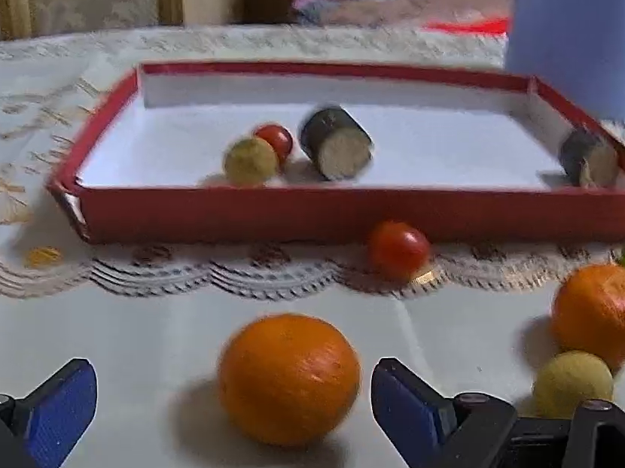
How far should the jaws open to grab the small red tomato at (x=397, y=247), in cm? 2.6
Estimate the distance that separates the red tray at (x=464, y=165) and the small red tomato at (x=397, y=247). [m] 0.135
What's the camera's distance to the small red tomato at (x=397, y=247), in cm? 23.1
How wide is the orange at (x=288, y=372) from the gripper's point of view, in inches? 1.7
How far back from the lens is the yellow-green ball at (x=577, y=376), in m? 0.158
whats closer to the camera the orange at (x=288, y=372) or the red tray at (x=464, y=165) orange
